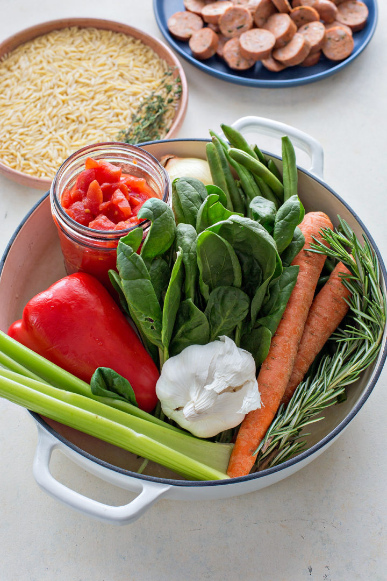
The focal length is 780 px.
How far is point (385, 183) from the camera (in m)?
0.71
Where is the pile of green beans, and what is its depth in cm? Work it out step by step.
Location: (250, 170)
Edge pixels: (206, 150), (296, 192)
Apparent size = √((296 - 206)² + (192 - 150)²) = 99 px
Physical size ≈ 7.3 cm
Depth = focal length · physical size / apparent size = 780 · 7.3 / 99 = 57.5 cm
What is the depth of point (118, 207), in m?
0.52
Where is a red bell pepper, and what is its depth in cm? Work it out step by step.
Location: (87, 334)
Edge pixels: (32, 298), (156, 380)
Apparent size = √((156 - 32)² + (380 - 298)²) = 149 px
Physical size ≈ 9.9 cm
Depth = focal length · physical size / apparent size = 780 · 9.9 / 149 = 51.8 cm
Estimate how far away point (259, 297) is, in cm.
50.5
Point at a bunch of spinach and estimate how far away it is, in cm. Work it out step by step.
Location: (209, 268)
Edge pixels: (129, 313), (303, 215)
Apparent size = √((303 - 129)² + (313 - 215)²) = 200 px
Physical size ≈ 12.9 cm
Depth = focal length · physical size / apparent size = 780 · 12.9 / 200 = 50.3 cm
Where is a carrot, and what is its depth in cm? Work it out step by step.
Location: (280, 349)
Edge pixels: (241, 474), (324, 214)
Apparent size = √((324 - 241)² + (474 - 214)²) = 273 px
Physical size ≈ 18.4 cm
Depth = focal length · physical size / apparent size = 780 · 18.4 / 273 = 52.6 cm
